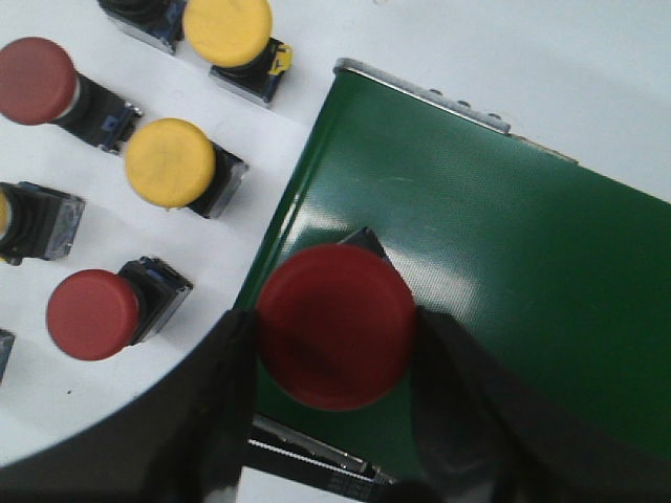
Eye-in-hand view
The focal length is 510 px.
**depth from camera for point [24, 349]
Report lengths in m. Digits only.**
0.292

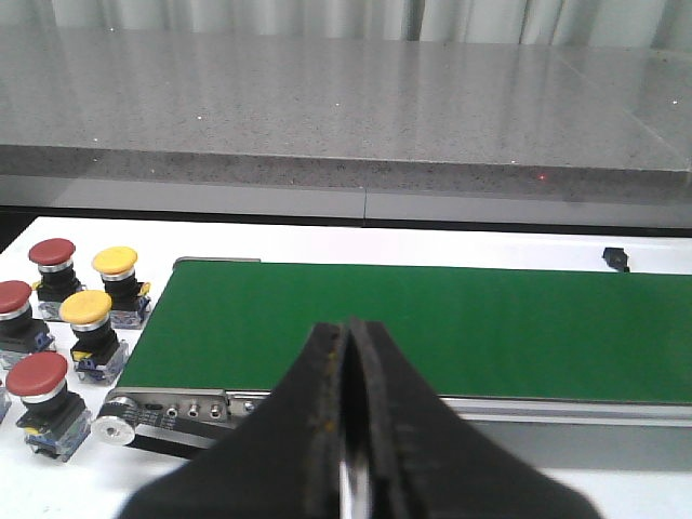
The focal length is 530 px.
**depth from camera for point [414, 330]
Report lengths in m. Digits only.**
0.414

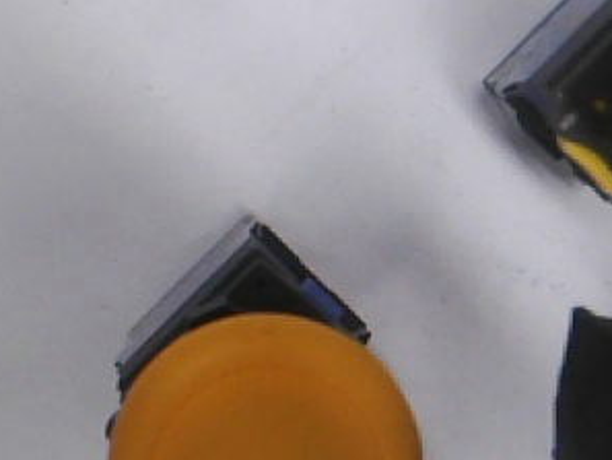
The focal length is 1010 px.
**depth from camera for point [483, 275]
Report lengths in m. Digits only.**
0.203

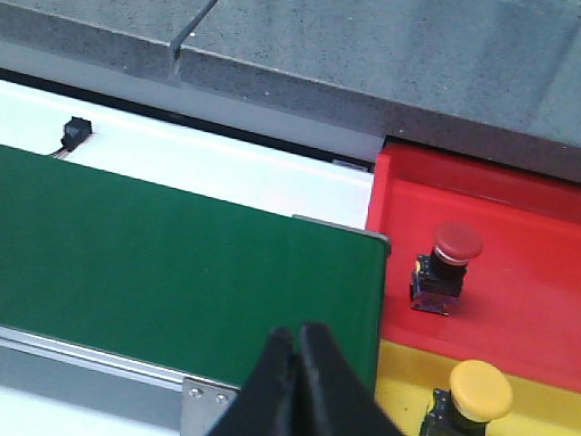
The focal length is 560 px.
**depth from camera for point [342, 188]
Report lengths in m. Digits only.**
0.576

